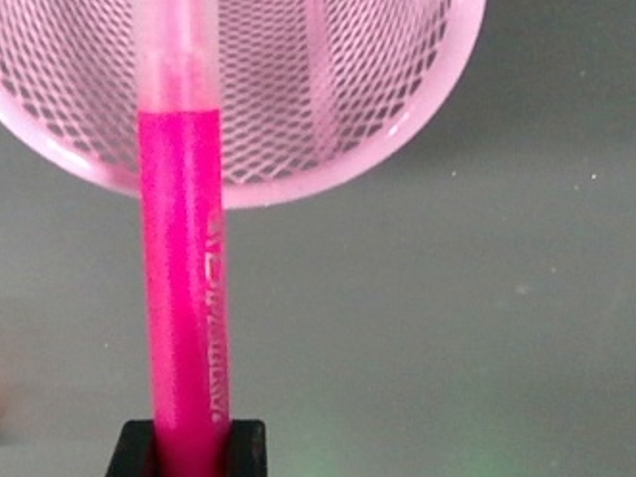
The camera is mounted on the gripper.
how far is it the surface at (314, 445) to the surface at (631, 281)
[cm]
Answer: 20.7 cm
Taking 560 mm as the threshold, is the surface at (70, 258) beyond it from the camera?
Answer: No
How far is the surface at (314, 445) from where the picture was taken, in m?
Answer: 0.453 m
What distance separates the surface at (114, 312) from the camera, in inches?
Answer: 13.5 in
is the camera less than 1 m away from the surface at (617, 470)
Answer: Yes
